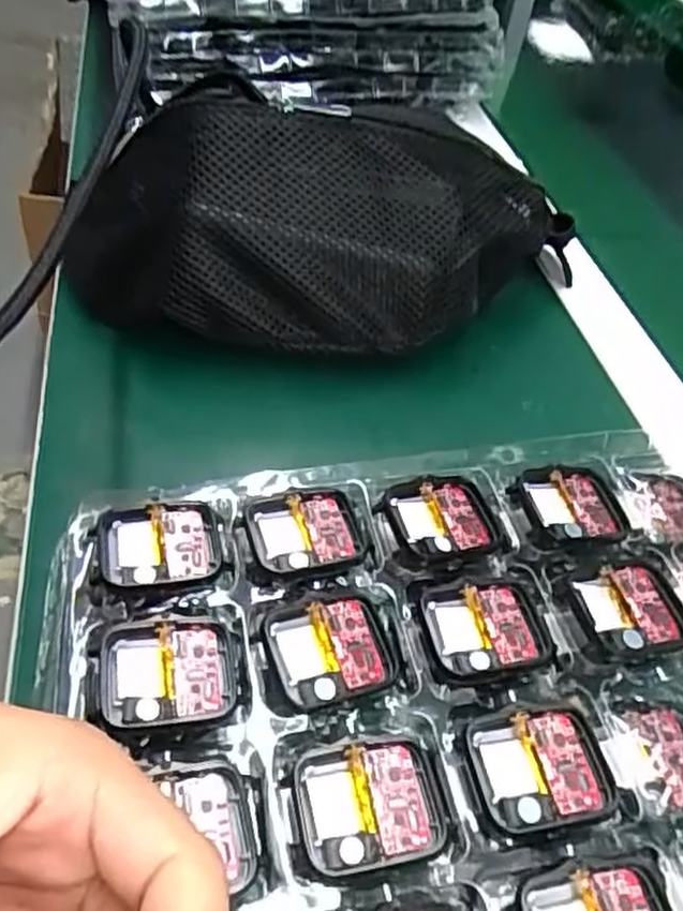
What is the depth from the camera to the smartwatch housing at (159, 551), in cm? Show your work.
Opposite edges: (98, 545), (221, 545)
Real size parallel to the image plane: about 4.5 cm
Size in pixels = 221 - 98 = 123 px
Focal length: about 740 px
Distance from the camera = focal length * real size / size in pixels = 740 * 4.5 / 123 = 27.1 cm
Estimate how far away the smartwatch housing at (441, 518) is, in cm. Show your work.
Opposite edges: (391, 519), (491, 520)
Real size parallel to the image plane: about 4.0 cm
Size in pixels = sqrt((491 - 391)^2 + (520 - 519)^2) = 100 px
Distance from the camera = focal length * real size / size in pixels = 740 * 4.0 / 100 = 29.6 cm
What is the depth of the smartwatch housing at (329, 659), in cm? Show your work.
Opposite edges: (274, 671), (382, 632)
Real size parallel to the image plane: about 3.9 cm
Size in pixels = sqrt((382 - 274)^2 + (671 - 632)^2) = 115 px
Distance from the camera = focal length * real size / size in pixels = 740 * 3.9 / 115 = 25.1 cm
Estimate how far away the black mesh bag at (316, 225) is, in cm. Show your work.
Opposite edges: (90, 196), (571, 238)
Real size parallel to the image plane: about 25.2 cm
Size in pixels = sqrt((571 - 90)^2 + (238 - 196)^2) = 483 px
Distance from the camera = focal length * real size / size in pixels = 740 * 25.2 / 483 = 38.6 cm
